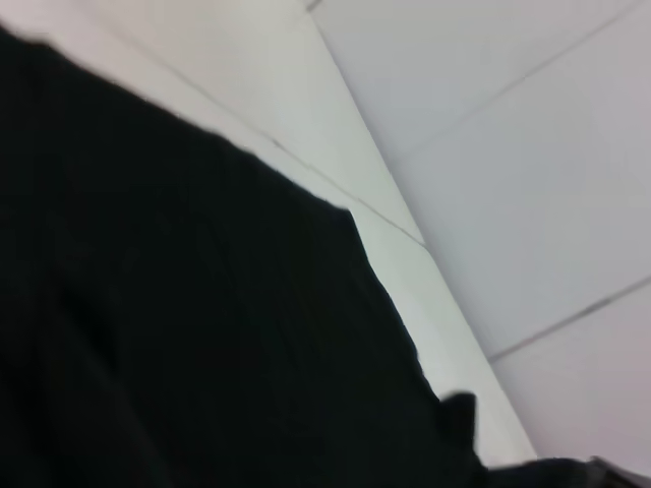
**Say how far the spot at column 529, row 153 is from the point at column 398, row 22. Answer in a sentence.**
The 3D distance between the spot at column 529, row 153 and the point at column 398, row 22 comes to 37.5 cm.

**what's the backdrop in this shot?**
It's a plain white and pale grey surface split into panels by thin seams, possibly tiled.

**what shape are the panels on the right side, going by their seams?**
They look rectangular, with straight seams between them.

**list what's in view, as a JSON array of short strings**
["large black fabric-like mass", "white strip with a thin seam", "pale grey panels with dark seams"]

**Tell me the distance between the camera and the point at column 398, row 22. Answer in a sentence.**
Seen from the camera, the point at column 398, row 22 lies at a depth of 118.5 cm.

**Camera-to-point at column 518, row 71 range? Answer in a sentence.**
Relative to the camera, the point at column 518, row 71 sits at a depth of 105.2 cm.

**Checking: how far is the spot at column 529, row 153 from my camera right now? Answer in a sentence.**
The distance between the lens and the spot at column 529, row 153 is 101.4 cm.

